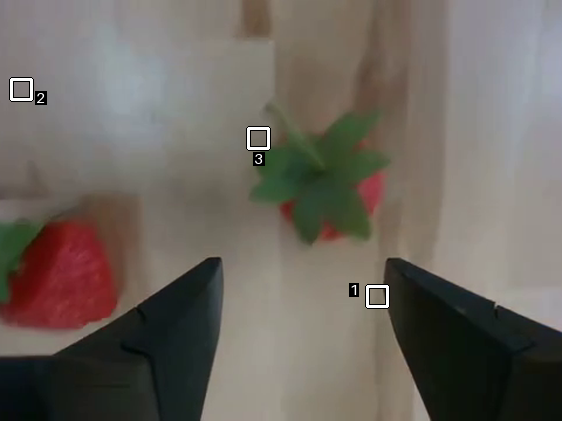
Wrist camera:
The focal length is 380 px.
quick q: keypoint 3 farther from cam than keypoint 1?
No.

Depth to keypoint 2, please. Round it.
11 cm.

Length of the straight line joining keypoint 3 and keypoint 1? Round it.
7 cm.

